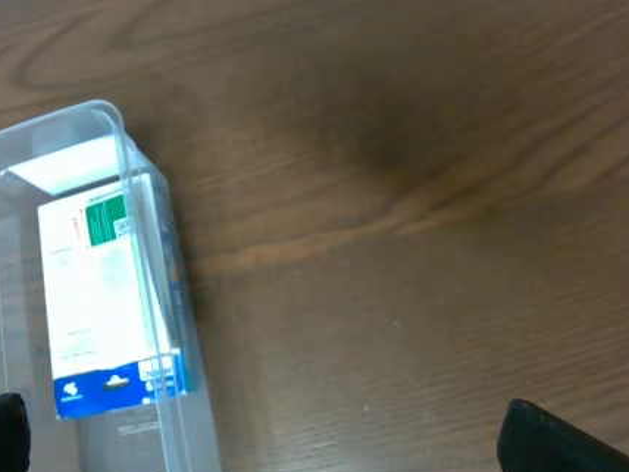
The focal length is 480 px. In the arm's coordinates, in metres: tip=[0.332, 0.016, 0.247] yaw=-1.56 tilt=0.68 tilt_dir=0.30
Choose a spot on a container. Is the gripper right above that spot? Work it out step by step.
Container: pixel (125, 469)
Where the gripper would land: (344, 386)
Gap right in the picture: about -0.167 m
Gap up in the picture: about -0.064 m
Picture right, in the arm's axes = (cos(yaw), sin(yaw)) = (cos(-1.56), sin(-1.56)) = (0.011, -1.000)
Picture up, in the arm's axes = (-sin(yaw), cos(yaw)) = (1.000, 0.011)
Move = gap right * picture right + gap up * picture up = -0.167 * (0.011, -1.000) + (-0.064) * (1.000, 0.011) = (-0.066, 0.166) m
Target = tip + move = (0.332, 0.016) + (-0.066, 0.166) = (0.266, 0.182) m
Length of the move = sqrt((-0.066)^2 + 0.166^2) = 0.179 m
Lined up (within 0.02 m)? 0.179 >= 0.02, so no
